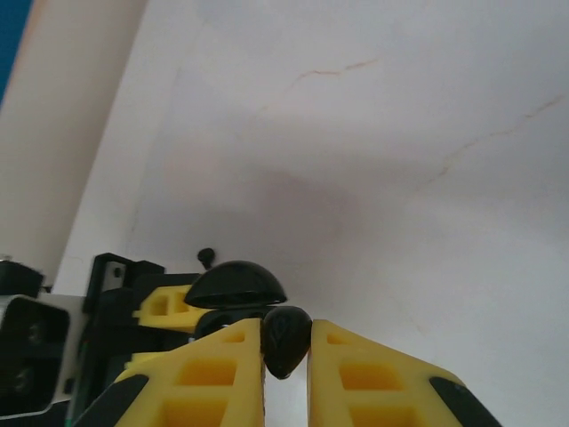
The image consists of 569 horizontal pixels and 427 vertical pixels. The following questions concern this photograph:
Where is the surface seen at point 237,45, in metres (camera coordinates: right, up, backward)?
(-0.049, 0.184, -0.383)

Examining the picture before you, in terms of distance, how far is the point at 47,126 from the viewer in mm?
581

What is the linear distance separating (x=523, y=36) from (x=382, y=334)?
0.197m

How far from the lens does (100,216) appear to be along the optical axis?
523mm

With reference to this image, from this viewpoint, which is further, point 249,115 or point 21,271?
point 249,115

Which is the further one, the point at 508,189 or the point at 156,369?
the point at 508,189

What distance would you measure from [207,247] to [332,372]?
28.9 cm

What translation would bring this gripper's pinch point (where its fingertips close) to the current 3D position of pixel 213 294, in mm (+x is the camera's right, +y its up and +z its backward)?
(-30, 0, -51)

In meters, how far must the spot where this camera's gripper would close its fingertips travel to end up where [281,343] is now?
0.013

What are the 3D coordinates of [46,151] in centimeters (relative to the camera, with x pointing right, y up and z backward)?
(-40.1, 10.3, -58.9)

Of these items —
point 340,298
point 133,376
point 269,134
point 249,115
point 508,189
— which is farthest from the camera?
point 249,115

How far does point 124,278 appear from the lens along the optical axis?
20.6 cm

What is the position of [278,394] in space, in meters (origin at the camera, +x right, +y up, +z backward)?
(-0.002, -0.138, -0.262)

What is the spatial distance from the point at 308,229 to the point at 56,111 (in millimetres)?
540

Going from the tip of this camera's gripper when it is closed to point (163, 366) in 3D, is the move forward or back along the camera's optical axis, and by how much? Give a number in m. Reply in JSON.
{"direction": "back", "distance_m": 0.027}

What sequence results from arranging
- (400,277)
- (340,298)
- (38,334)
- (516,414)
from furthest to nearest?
1. (340,298)
2. (400,277)
3. (516,414)
4. (38,334)

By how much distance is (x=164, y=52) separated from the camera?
494 mm

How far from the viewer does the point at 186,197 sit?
389 millimetres

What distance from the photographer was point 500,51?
8.22 inches

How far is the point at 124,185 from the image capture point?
0.492 meters

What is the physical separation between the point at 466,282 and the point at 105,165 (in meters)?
0.534

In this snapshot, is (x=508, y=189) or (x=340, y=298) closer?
(x=508, y=189)

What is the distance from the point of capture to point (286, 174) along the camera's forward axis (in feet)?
0.985

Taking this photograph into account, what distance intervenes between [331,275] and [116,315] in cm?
14.3

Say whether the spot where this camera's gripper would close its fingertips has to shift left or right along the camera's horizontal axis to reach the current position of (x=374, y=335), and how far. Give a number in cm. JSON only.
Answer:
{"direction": "right", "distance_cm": 5.8}

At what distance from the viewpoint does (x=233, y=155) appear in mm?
351

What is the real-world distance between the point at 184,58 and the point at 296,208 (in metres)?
0.296
